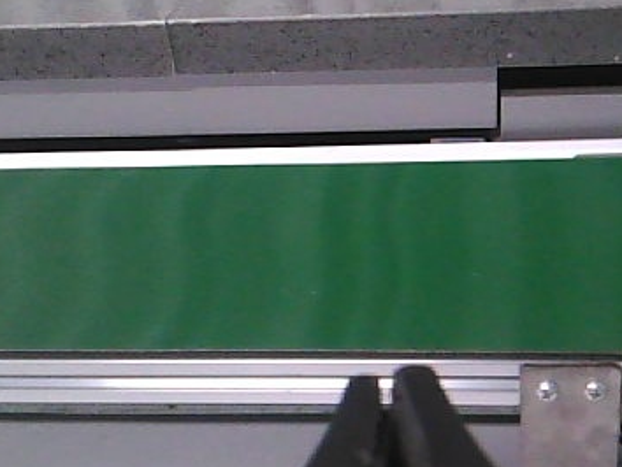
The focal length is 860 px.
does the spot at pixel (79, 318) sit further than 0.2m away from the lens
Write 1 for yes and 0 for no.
1
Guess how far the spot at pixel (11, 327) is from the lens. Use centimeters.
Roughly 34.4cm from the viewpoint.
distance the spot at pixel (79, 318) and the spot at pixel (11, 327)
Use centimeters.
Straight line: 2.5cm.
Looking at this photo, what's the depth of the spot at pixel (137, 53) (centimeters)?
59.3cm, roughly.
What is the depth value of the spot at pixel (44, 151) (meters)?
It's 0.656m away.
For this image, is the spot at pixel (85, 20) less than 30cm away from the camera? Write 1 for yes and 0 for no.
0
